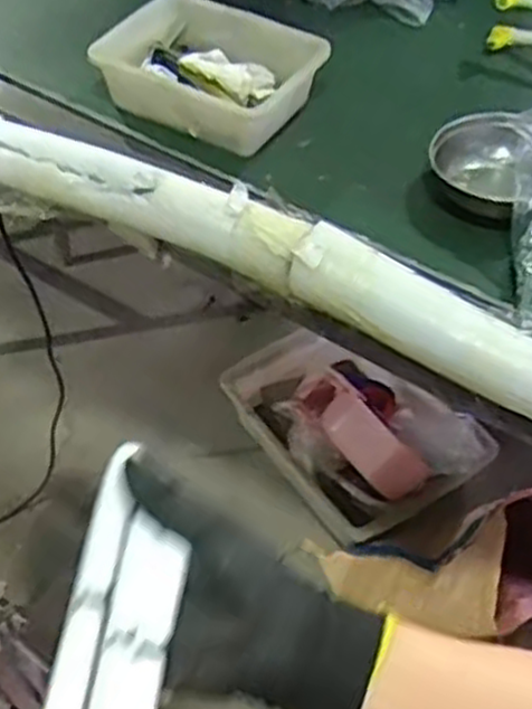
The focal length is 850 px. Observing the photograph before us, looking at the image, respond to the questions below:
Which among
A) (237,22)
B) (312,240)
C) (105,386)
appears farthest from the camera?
(105,386)

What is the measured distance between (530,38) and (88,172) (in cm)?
63.1

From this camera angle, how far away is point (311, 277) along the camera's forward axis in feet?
2.844

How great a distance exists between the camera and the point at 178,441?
1808 mm

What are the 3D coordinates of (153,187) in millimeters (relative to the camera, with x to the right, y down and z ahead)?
(-122, -179, 925)

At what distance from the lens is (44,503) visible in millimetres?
1715

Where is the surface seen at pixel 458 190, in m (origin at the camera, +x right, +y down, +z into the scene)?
(0.205, -0.173, 0.931)

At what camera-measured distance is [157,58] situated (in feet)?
3.405

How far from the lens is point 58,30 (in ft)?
3.960

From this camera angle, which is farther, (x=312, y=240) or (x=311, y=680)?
(x=312, y=240)

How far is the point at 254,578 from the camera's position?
1.289 ft

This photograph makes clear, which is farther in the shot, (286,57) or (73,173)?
(286,57)

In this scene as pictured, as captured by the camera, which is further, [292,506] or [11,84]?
[292,506]

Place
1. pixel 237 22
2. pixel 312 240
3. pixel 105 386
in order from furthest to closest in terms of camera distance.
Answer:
pixel 105 386, pixel 237 22, pixel 312 240

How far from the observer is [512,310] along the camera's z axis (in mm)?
830

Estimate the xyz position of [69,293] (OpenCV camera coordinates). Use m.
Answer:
(-0.489, -0.150, 2.104)

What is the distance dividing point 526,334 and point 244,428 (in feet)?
3.386

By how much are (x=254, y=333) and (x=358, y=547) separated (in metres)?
0.650

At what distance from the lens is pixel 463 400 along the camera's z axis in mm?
881

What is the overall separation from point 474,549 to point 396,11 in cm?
80.1

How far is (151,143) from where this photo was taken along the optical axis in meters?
1.002

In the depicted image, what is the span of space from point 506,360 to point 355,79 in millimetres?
491

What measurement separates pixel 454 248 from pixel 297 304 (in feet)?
0.571
